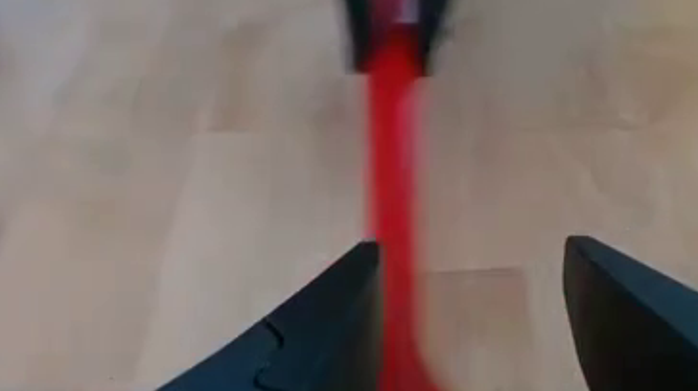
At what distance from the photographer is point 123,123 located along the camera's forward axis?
0.204 m

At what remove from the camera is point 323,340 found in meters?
0.071

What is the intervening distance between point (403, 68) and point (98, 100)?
0.105 metres

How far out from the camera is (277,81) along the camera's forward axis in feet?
0.683

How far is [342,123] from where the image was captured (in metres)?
0.194

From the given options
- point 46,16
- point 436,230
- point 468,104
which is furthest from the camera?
point 46,16

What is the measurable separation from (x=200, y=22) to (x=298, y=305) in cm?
17.5

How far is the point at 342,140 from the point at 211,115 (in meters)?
0.044

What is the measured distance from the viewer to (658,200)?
166mm

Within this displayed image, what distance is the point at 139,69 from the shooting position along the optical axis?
21.8 centimetres

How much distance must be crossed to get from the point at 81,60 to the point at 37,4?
42mm

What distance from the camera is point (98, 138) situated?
7.91 inches

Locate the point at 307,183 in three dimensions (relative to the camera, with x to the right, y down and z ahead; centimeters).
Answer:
(-1.1, -0.4, 18.2)

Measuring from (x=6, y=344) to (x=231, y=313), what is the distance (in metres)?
0.055

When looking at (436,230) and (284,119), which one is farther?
(284,119)

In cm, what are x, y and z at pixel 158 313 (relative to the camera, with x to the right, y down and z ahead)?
(-4.8, 2.9, 16.4)

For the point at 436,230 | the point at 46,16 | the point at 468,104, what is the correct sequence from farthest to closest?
the point at 46,16
the point at 468,104
the point at 436,230

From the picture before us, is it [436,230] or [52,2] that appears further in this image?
[52,2]

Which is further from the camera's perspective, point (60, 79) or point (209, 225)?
point (60, 79)

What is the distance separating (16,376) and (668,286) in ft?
0.484

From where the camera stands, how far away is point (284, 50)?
217mm

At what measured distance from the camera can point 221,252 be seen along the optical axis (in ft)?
0.565

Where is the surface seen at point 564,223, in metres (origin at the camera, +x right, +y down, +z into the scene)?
(0.059, 0.008, 0.165)
